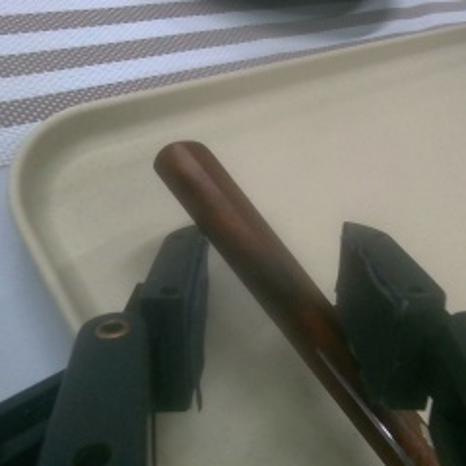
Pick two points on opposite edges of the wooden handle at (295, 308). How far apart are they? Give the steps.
True size: about 1.2 cm
Edges: (277, 323), (319, 290)
Size in the image = sqrt((319 - 277)^2 + (323 - 290)^2) = 53 px
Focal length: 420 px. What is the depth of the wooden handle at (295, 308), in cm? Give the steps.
Distance from the camera = focal length * true size / size in the image = 420 * 1.2 / 53 = 9.5 cm
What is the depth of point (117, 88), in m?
0.16
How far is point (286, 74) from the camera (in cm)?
18.1
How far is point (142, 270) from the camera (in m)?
0.12
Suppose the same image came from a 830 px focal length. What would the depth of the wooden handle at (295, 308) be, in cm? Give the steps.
Distance from the camera = focal length * true size / size in the image = 830 * 1.2 / 53 = 18.8 cm
